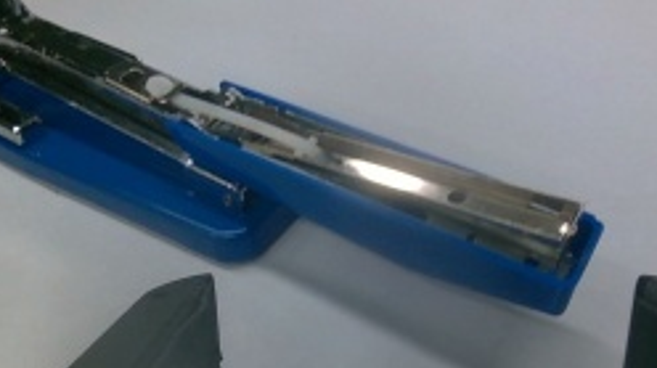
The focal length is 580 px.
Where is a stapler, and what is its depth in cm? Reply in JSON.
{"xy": [274, 154], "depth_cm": 14.7}
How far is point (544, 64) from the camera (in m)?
0.24
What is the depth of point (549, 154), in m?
0.20
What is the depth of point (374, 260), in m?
0.17
